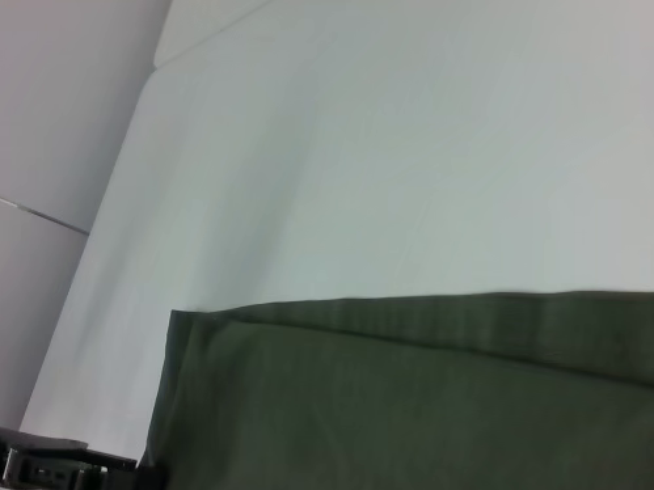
[request] What distance separates the surface at (54,413) from the camera? Answer in cm. No need to be exact.
[reply] About 79 centimeters.
[request] Any idea how far the surface at (230,325) is from the surface at (168,139)? Answer in cm. No need to be exact.
[reply] About 36 centimeters.
[request] Estimate how far from the lens the surface at (230,325) is. Answer in cm. No need to be exact.
[reply] About 51 centimeters.
[request] What's the camera's distance to the surface at (599,125)? Answer in cm. No need to be exact.
[reply] About 35 centimeters.
[request] How far back from the lens is the surface at (534,167)? Answer in cm. No need to be exact.
[reply] About 37 centimeters.
